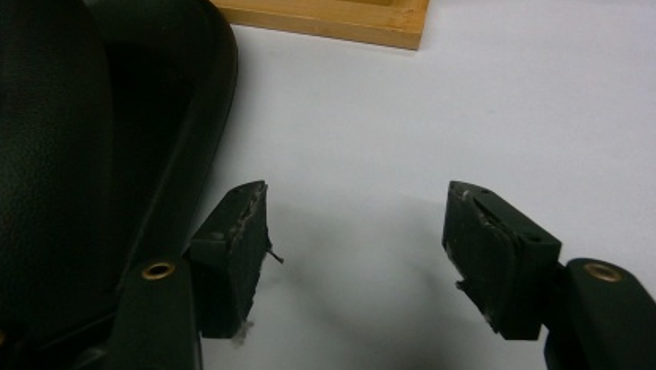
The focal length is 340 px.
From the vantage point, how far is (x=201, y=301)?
0.068 m

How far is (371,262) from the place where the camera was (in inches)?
4.70

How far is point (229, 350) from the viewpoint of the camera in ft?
0.348

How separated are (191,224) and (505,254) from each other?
9.3 cm

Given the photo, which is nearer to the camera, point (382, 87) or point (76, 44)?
point (76, 44)

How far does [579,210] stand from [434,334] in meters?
0.074

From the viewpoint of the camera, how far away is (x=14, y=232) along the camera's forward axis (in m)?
0.073

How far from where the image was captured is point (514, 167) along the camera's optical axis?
0.450ft

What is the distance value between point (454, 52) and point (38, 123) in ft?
0.560

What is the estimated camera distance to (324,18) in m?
0.176

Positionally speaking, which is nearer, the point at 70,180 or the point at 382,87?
the point at 70,180

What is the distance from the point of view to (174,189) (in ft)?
0.368

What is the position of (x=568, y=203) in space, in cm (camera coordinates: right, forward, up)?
(9.0, 12.8, -0.7)

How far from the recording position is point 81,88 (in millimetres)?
93

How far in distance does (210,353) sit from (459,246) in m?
0.082

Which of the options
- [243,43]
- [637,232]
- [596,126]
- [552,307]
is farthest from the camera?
[243,43]

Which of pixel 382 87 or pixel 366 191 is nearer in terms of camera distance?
pixel 366 191

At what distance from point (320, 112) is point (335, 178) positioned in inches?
1.41

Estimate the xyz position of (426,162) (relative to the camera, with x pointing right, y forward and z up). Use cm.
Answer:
(4.0, 14.0, 0.9)

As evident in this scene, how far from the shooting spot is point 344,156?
143 mm

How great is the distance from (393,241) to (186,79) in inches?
4.18

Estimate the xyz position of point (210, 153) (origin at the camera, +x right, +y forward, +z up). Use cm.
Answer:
(-4.4, 12.9, 1.2)

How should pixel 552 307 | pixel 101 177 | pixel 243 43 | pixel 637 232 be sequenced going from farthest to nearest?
pixel 243 43
pixel 637 232
pixel 101 177
pixel 552 307
